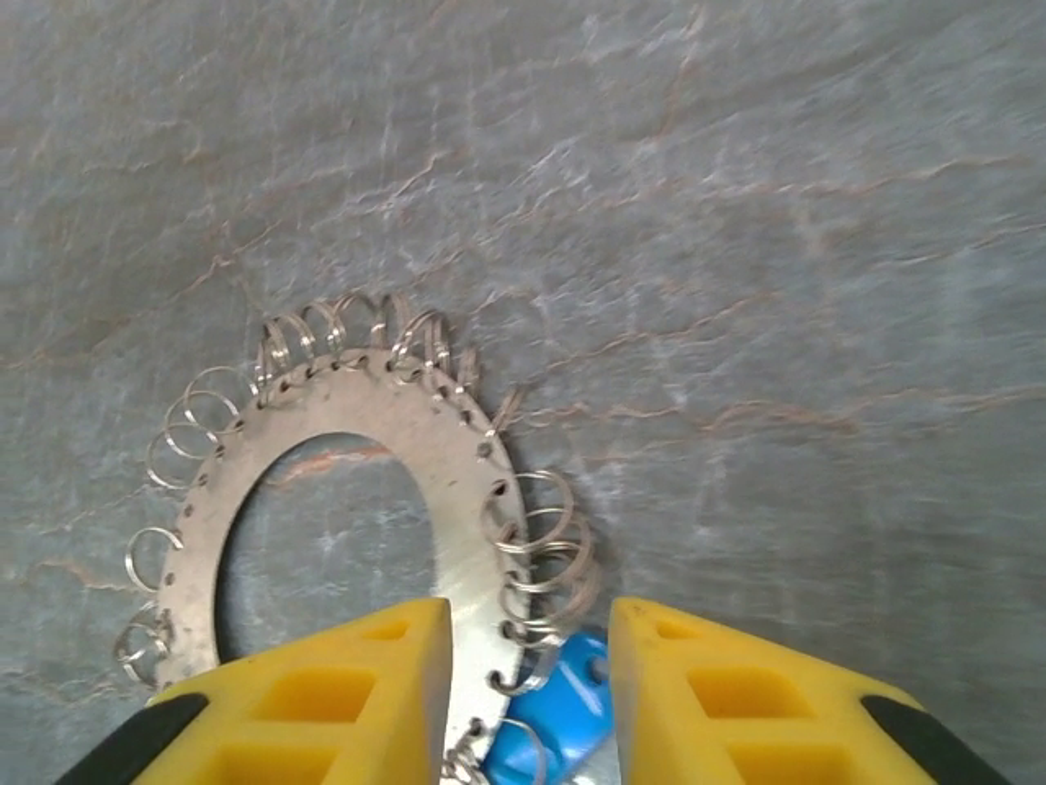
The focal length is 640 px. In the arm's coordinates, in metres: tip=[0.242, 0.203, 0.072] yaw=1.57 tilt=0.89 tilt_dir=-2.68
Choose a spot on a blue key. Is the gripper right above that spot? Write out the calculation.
Blue key: pixel (548, 712)
Spot straight below the gripper: (656, 616)
Offset right in the image ≈ -0.026 m
Offset up in the image ≈ -0.020 m
Image right, in the arm's axes = (cos(yaw), sin(yaw)) = (cos(1.57), sin(1.57)) = (0.001, 1.000)
Image up, in the arm's axes = (-sin(yaw), cos(yaw)) = (-1.000, 0.001)
Move = offset right × image right + offset up × image up = -0.026 × (0.001, 1.000) + (-0.020) × (-1.000, 0.001) = (0.020, -0.026) m
Target = tip + move = (0.242, 0.203) + (0.020, -0.026) = (0.262, 0.177) m
Distance to move = √(0.020² + (-0.026)²) = 0.033 m
Lined up (within 0.02 m)? 0.033 ≥ 0.02, so no
